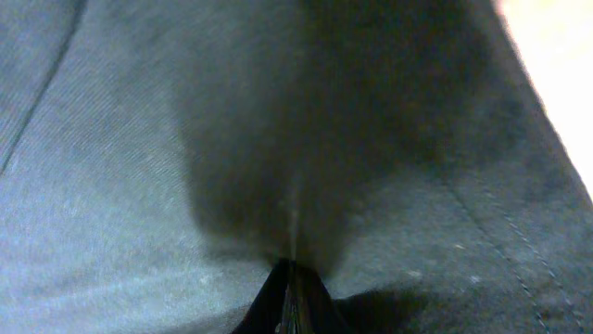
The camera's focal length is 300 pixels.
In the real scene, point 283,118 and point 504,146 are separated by 0.051 meters, point to point.
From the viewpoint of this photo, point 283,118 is 0.072 meters away.
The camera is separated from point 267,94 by 0.070 meters.
